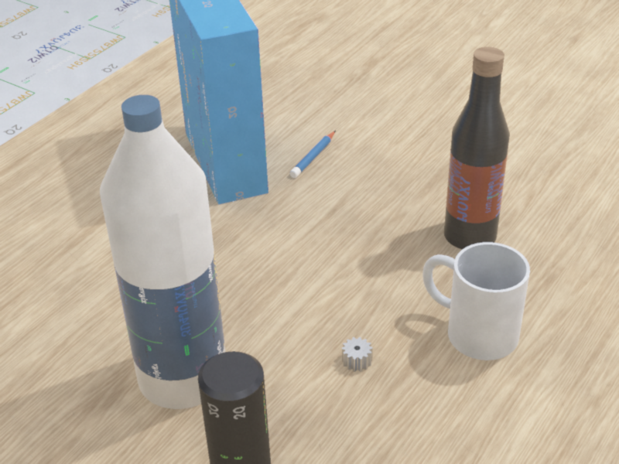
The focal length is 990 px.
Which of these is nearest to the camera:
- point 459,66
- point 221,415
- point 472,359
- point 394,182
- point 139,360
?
point 221,415

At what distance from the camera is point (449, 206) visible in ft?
3.563

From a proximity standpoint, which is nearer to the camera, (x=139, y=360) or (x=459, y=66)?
(x=139, y=360)

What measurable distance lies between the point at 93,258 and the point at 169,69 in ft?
1.349

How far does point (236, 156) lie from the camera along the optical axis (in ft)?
3.749

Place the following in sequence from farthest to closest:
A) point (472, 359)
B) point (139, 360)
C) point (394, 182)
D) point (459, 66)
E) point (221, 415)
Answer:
point (459, 66), point (394, 182), point (472, 359), point (139, 360), point (221, 415)

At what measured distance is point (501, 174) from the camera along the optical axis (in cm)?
104.8

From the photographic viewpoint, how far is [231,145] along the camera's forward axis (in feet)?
3.710

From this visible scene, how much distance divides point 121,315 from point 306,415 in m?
0.238

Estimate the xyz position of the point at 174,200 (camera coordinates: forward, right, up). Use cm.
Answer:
(79.2, -10.8, 2.5)

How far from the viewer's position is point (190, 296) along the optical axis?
33.65 inches

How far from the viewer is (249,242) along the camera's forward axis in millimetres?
1123

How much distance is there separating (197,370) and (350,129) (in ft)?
1.600

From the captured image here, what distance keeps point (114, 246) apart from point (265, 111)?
21.25 inches

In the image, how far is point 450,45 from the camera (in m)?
1.457

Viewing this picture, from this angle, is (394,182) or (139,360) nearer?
(139,360)

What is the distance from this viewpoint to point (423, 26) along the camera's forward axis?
4.929 feet

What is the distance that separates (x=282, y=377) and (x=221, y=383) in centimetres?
18.8

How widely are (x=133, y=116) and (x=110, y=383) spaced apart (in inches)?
12.48

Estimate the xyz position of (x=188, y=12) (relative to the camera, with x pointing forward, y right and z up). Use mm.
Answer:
(1082, -132, 240)

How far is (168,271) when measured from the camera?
2.715 ft

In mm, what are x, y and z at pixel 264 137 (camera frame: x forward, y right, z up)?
(1139, -52, 109)

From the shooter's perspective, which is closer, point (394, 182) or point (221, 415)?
point (221, 415)
